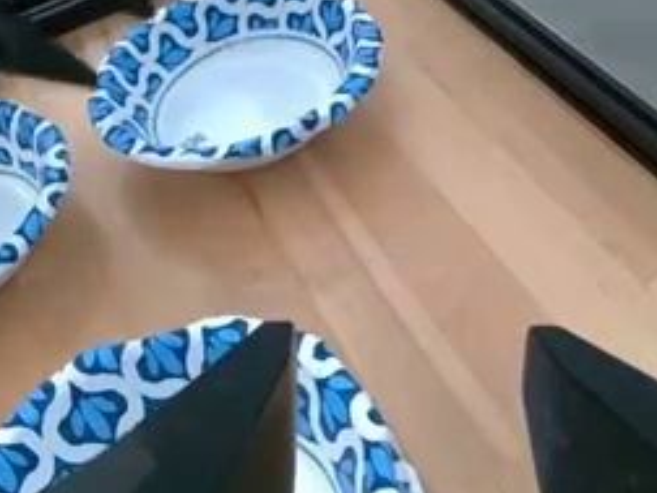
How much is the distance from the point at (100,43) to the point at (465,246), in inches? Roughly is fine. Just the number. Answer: 14
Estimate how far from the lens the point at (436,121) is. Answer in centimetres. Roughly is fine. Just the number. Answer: 52
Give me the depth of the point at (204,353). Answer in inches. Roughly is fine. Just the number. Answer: 14
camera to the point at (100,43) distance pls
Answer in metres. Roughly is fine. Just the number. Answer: 0.64
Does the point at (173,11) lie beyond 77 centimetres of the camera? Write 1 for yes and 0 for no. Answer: 0
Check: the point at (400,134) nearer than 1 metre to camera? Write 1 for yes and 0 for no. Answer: 1
